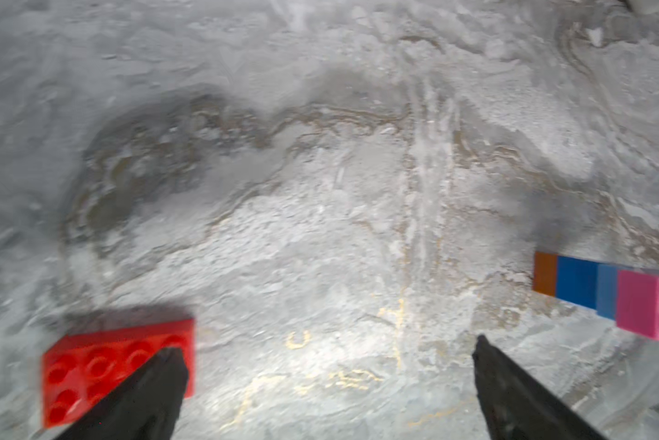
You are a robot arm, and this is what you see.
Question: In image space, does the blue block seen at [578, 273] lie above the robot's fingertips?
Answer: yes

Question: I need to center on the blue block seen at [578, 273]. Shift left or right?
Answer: right

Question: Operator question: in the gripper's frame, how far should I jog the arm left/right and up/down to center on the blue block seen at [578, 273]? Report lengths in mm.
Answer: right: 183, down: 66

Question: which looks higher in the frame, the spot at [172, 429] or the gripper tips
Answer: the gripper tips

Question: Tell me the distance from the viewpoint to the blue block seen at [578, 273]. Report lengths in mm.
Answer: 228

